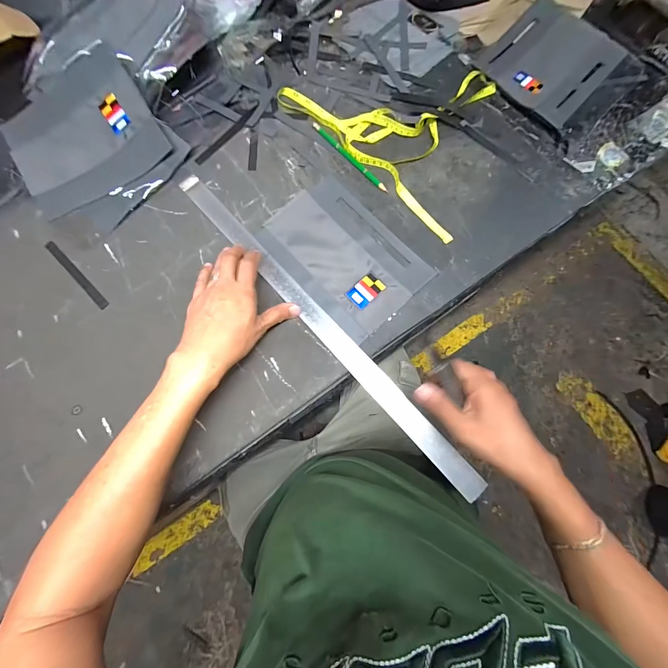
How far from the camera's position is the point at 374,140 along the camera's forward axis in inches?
18.81

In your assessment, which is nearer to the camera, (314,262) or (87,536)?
(87,536)

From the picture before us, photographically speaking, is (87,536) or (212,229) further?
(212,229)

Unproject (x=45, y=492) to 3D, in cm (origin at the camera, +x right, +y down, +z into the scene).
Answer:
(-34.5, 19.0, 36.5)

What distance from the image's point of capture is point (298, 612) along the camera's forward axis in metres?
0.25

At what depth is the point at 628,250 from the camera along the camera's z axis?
1467mm

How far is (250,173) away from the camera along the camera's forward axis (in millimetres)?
471

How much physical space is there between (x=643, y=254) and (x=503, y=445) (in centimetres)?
185.6

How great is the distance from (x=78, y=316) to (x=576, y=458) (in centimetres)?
158.5

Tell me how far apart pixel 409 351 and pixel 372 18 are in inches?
38.23

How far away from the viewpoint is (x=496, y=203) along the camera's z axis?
1.499ft

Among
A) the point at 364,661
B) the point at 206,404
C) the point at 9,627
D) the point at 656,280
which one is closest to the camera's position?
the point at 364,661

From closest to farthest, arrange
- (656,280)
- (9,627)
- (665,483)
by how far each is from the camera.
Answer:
1. (9,627)
2. (665,483)
3. (656,280)

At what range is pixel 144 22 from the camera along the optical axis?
1.549 feet

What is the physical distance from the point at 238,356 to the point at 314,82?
1.586 ft

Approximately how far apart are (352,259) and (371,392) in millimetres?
185

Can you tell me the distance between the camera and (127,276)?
0.43m

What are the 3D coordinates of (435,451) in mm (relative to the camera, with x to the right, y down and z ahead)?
(121, 139, 363)

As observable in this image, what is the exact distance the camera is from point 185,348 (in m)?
0.31

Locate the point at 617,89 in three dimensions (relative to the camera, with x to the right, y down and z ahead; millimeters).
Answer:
(498, -430, 537)

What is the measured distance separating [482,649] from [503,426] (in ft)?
0.58

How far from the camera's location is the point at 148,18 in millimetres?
471
